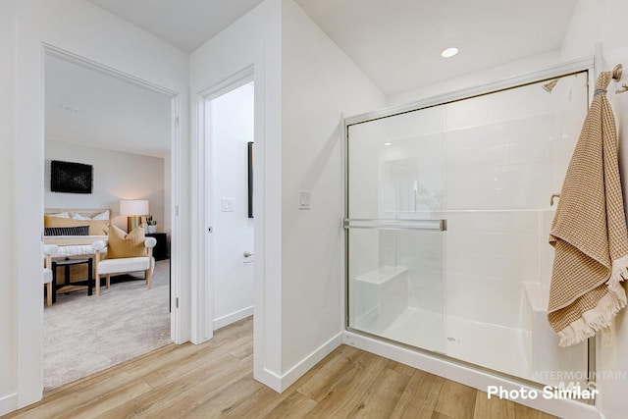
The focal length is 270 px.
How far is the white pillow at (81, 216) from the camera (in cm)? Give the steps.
Opposite edges: (70, 214), (91, 218)
Physical size ≈ 40.6 cm
Apparent size = √((91 − 70)² + (218 − 214)²) = 21 px
Depth = focal length × physical size ÷ apparent size = 270 × 40.6 ÷ 21 = 522.0 cm
